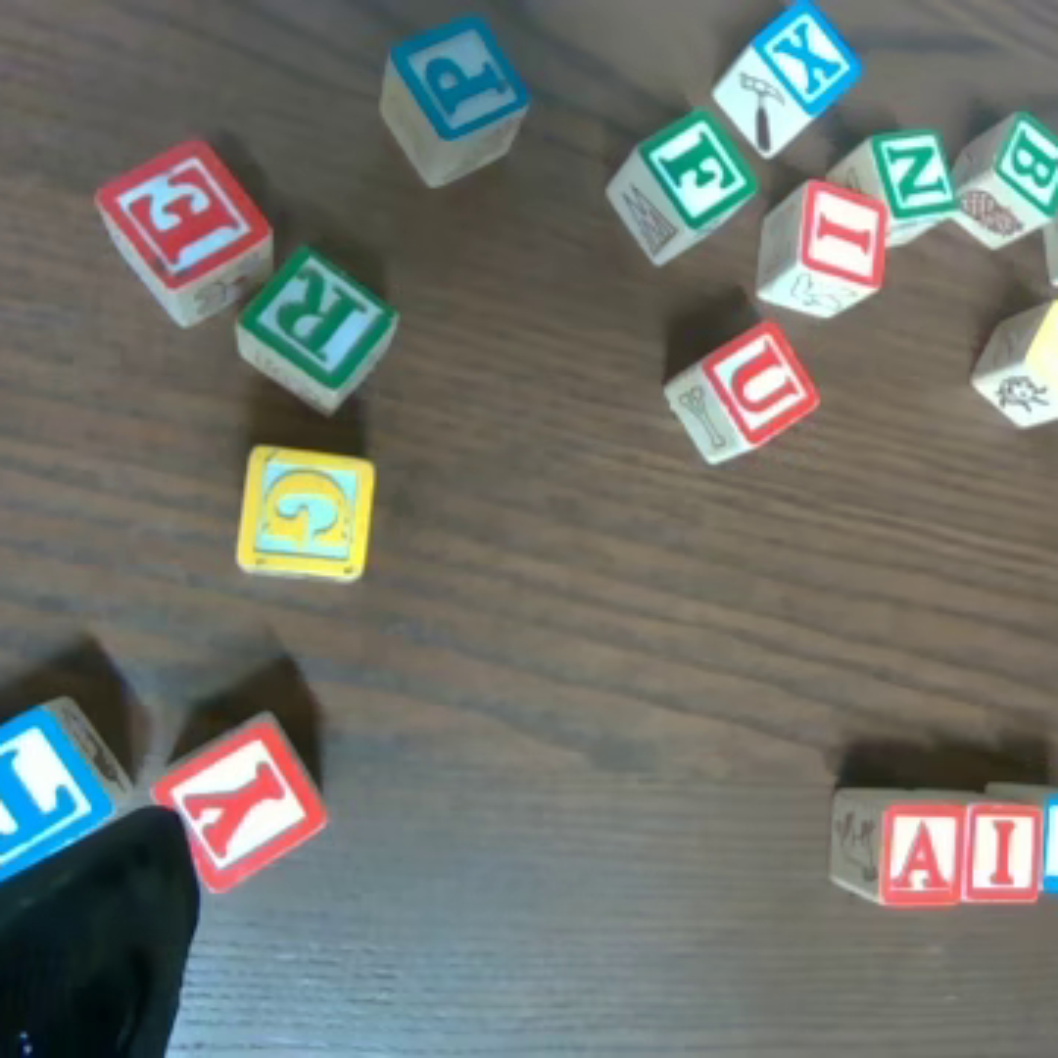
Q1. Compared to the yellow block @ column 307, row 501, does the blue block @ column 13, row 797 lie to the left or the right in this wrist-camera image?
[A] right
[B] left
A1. B

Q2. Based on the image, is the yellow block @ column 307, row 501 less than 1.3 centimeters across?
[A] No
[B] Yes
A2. A

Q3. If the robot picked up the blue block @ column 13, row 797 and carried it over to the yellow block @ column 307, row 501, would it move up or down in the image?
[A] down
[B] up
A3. B

